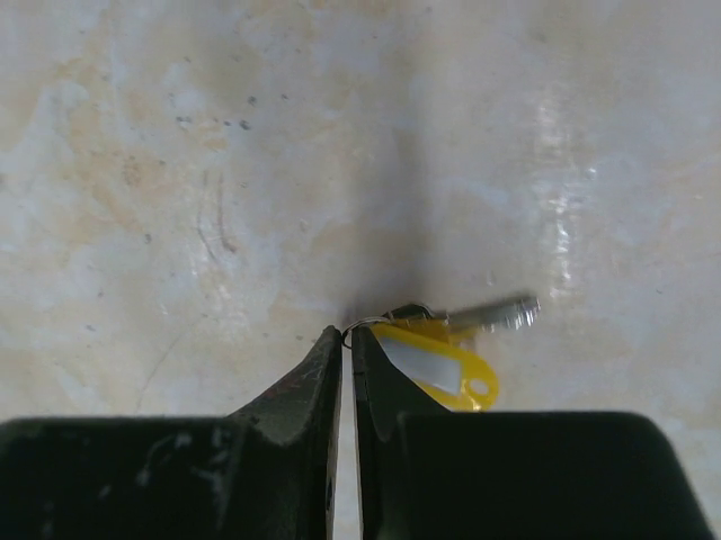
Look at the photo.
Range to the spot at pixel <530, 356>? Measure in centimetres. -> 14.7 centimetres
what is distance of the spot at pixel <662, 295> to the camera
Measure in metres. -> 0.133 metres
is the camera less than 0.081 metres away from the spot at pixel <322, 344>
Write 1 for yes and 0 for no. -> 0
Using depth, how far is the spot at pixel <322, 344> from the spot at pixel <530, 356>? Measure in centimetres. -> 7.2 centimetres
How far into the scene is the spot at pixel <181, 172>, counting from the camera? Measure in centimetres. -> 14.3 centimetres
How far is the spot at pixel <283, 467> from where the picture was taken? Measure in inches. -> 1.8 inches
